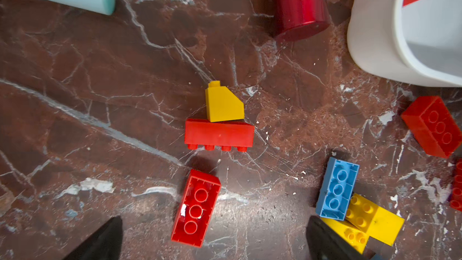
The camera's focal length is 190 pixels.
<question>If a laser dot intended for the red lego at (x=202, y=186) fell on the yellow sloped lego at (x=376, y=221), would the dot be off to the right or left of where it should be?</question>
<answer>right</answer>
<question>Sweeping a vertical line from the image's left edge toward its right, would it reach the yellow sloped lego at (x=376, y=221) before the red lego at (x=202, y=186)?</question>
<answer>no</answer>
